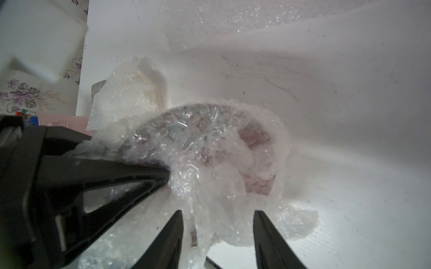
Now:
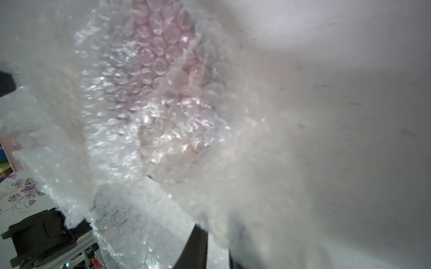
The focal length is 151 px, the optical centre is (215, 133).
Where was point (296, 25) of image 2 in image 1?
[314, 163]
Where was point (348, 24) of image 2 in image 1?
[332, 173]
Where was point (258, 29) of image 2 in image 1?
[299, 156]
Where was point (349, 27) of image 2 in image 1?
[332, 174]
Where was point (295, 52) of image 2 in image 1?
[312, 172]
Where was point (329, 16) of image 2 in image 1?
[326, 167]
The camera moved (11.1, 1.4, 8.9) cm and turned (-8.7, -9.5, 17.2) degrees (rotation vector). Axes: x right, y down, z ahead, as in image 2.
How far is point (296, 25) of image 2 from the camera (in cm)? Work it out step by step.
Match in image 1: (314, 163)
Lens distortion: small, but non-square pixels can throw off triangulation
Depth by eye ≈ 7.2 cm
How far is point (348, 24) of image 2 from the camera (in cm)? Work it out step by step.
Match in image 1: (332, 173)
Lens distortion: small, but non-square pixels can throw off triangulation
Depth by eye ≈ 6.3 cm
